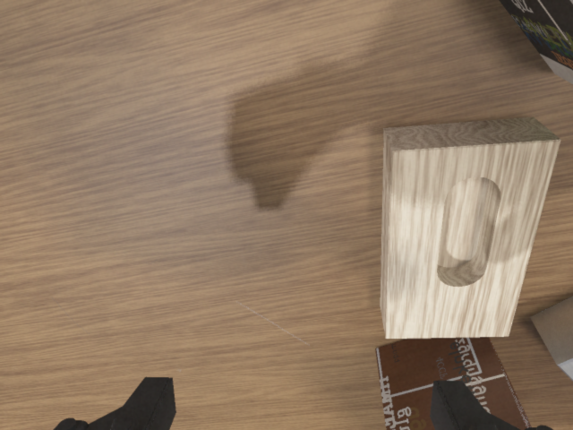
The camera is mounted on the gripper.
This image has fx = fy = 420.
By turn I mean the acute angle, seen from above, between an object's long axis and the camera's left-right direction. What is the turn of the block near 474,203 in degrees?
84
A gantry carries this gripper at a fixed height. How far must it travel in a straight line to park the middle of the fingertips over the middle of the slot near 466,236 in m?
0.067
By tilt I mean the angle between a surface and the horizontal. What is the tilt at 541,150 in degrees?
0
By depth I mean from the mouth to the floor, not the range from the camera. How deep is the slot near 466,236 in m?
0.012
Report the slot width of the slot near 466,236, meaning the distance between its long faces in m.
0.019
